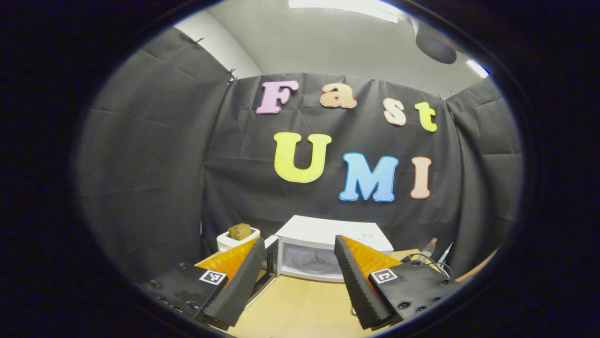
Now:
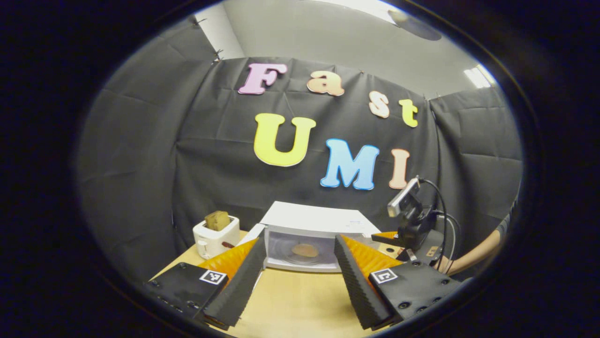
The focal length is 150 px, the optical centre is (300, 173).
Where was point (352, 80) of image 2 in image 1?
[364, 89]
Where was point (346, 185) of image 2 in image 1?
[365, 198]
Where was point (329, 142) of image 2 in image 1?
[346, 156]
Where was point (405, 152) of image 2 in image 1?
[427, 159]
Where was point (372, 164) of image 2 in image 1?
[391, 175]
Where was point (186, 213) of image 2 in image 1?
[214, 225]
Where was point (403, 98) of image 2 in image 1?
[419, 101]
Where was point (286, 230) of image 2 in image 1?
[300, 242]
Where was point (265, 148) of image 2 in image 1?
[285, 166]
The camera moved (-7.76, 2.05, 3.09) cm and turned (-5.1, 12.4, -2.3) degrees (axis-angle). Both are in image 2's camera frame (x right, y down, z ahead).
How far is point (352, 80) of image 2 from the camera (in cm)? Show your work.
Match in image 1: (364, 89)
Lens distortion: too large to triangulate
Depth ≈ 83.6 cm
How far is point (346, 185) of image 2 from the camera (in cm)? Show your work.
Match in image 1: (365, 198)
Lens distortion: too large to triangulate
Depth ≈ 85.7 cm
